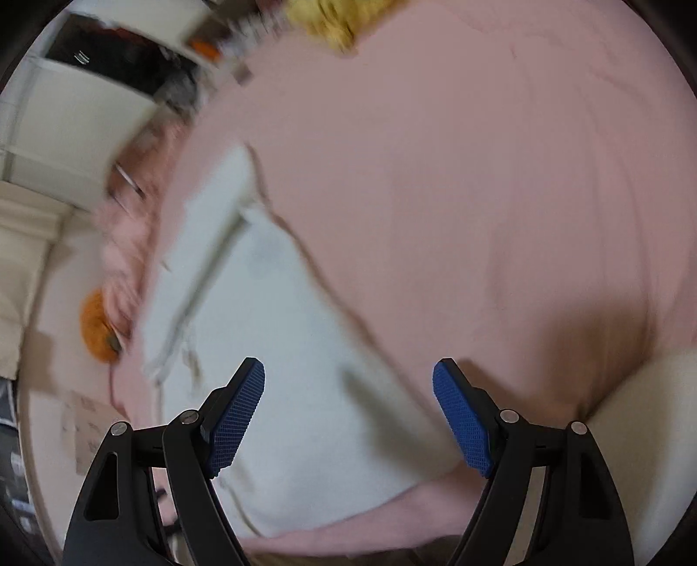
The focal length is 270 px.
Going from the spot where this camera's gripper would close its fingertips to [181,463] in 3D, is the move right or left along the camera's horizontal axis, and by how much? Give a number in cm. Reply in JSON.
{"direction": "left", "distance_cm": 4.5}

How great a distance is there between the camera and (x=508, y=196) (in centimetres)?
11.5

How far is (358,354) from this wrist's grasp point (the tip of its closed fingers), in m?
0.039

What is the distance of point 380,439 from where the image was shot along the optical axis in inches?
5.88

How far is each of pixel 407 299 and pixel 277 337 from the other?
11.9cm

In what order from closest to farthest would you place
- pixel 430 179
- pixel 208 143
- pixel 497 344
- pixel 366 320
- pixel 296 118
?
pixel 497 344 < pixel 430 179 < pixel 366 320 < pixel 296 118 < pixel 208 143

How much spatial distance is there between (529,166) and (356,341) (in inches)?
5.79

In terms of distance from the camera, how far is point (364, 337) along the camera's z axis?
0.166 m

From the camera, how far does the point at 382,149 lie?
17.2cm

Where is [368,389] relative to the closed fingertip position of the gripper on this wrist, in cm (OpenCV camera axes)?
(1.2, 2.4, 3.1)

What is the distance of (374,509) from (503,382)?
123 mm

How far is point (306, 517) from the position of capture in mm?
170

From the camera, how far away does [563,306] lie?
94 mm

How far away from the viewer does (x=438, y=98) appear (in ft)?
0.470

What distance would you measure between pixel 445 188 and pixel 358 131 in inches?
3.90

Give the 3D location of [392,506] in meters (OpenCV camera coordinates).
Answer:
(0.030, 0.140, 0.133)

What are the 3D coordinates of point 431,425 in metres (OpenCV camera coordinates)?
(0.046, 0.074, 0.130)

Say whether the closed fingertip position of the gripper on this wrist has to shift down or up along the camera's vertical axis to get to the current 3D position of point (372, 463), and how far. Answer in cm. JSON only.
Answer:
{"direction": "down", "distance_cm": 7.5}

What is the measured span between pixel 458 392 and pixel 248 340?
0.205 m

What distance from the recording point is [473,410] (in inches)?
2.99

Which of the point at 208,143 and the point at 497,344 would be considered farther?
the point at 208,143

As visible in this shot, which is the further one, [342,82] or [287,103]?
[287,103]

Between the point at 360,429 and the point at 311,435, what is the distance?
4.4cm

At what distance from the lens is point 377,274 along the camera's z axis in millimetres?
165

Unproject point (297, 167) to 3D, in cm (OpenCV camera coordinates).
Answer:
(-4.7, -11.9, 23.6)

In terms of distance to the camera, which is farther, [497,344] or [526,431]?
[497,344]

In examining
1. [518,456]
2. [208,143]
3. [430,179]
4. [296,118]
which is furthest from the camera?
[208,143]
